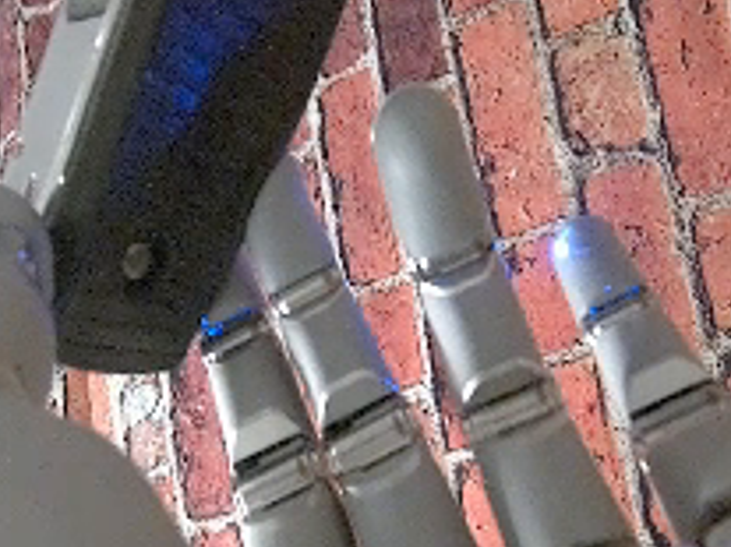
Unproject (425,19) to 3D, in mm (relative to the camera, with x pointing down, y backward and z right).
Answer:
(-196, -741, 48)

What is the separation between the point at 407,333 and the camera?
67.9 centimetres

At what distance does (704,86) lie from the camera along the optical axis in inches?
25.08

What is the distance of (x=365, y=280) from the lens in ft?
2.32

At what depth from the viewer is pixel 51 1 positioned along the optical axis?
37.00 inches

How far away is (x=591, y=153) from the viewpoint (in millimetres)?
656

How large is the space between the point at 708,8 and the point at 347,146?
295 millimetres

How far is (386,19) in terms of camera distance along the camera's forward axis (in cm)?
75.7

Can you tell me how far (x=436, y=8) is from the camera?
2.426 feet

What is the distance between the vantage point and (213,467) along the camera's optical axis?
0.72 m

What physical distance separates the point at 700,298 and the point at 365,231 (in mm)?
276

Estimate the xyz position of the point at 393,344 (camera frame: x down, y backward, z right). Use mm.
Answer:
(59, -682, 22)

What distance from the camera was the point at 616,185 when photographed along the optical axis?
2.108 ft

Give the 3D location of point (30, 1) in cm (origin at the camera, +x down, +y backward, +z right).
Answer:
(-28.3, -95.3, -39.5)
